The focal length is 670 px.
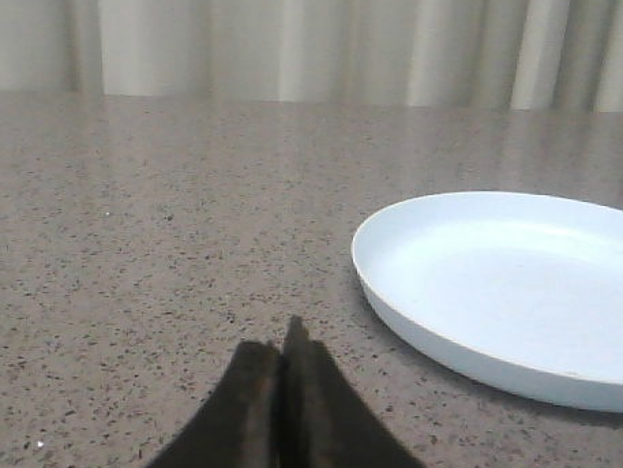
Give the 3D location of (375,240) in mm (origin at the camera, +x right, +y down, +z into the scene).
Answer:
(33, 3, 343)

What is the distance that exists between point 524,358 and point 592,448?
2.04 inches

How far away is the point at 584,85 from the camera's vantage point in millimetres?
715

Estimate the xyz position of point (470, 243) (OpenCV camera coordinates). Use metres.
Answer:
(0.088, 0.005, 0.374)

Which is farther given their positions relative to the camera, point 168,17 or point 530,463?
point 168,17

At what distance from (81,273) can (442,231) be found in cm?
19.4

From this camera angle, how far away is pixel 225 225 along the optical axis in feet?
1.268

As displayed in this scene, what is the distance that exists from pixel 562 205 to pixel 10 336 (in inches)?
11.70

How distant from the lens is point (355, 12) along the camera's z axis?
684 mm

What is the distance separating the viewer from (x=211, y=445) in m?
0.080

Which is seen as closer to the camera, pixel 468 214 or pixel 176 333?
pixel 176 333

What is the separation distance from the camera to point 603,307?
31.7 centimetres

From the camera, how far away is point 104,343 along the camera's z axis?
0.884 feet

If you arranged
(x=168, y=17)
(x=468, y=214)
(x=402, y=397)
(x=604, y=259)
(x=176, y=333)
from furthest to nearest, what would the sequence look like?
(x=168, y=17)
(x=468, y=214)
(x=604, y=259)
(x=176, y=333)
(x=402, y=397)

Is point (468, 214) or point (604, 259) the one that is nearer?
point (604, 259)

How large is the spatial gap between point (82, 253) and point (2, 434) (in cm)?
13.9

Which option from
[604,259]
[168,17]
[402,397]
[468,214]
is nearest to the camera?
[402,397]

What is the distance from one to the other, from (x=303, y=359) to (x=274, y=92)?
616mm

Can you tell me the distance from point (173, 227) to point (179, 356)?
0.131m

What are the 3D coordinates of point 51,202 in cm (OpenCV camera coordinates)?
(-16.0, -1.9, 40.7)

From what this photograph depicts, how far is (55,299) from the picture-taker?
29.9 centimetres

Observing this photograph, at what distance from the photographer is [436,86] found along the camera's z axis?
69.7cm

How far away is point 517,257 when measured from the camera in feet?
1.198
